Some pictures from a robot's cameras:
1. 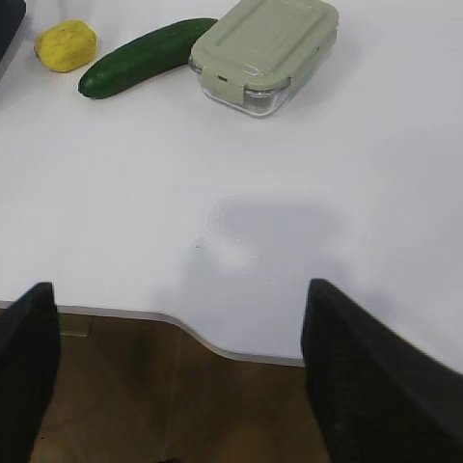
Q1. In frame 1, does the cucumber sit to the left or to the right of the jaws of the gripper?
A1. Left

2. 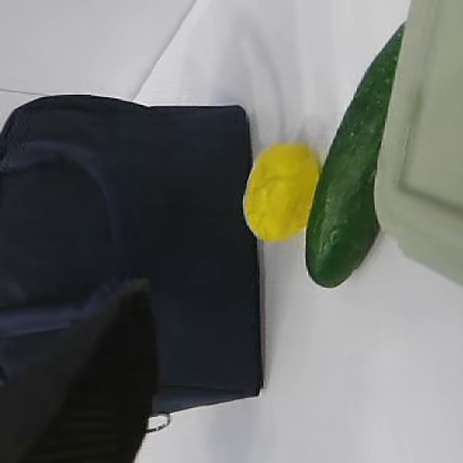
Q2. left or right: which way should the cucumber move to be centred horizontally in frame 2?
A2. Left

